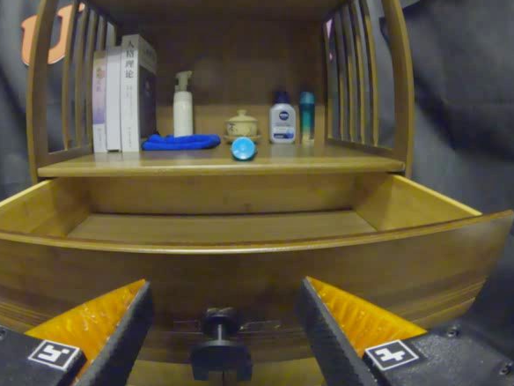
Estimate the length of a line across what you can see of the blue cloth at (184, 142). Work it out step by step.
True size ≈ 15.2 cm
Edges: (143, 142), (219, 142)
Apparent size = 219 - 143 = 76 px
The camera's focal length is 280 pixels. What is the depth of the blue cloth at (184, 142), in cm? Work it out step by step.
Distance = focal length * true size / apparent size = 280 * 15.2 / 76 = 56.0 cm
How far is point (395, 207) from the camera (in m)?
0.342
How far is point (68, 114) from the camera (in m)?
0.432
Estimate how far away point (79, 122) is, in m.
0.479
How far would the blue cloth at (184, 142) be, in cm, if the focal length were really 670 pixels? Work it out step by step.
Distance = focal length * true size / apparent size = 670 * 15.2 / 76 = 134.0 cm
